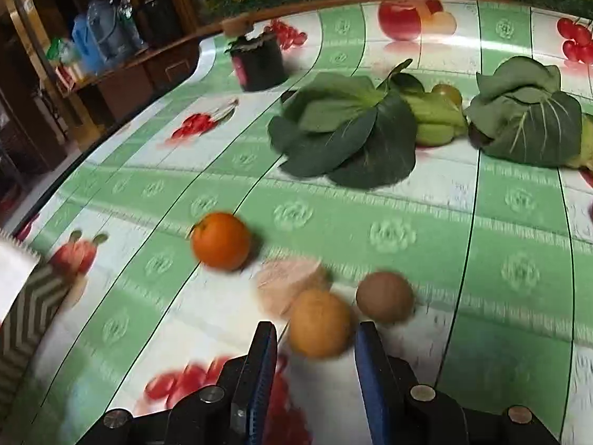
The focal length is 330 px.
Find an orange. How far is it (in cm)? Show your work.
Position in the image: (221, 240)
Edge pixels: (199, 220), (243, 263)
Size in pixels = sqrt((243 - 199)^2 + (263 - 220)^2) = 62 px
Actual size: about 3.1 cm
Depth = focal length * actual size / size in pixels = 330 * 3.1 / 62 = 16.5 cm
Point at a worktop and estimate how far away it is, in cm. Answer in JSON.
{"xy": [519, 245], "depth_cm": 14.1}
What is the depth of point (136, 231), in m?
0.217
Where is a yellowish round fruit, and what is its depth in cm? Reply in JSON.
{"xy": [319, 323], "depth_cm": 11.5}
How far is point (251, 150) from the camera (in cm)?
24.7
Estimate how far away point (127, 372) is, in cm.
14.4
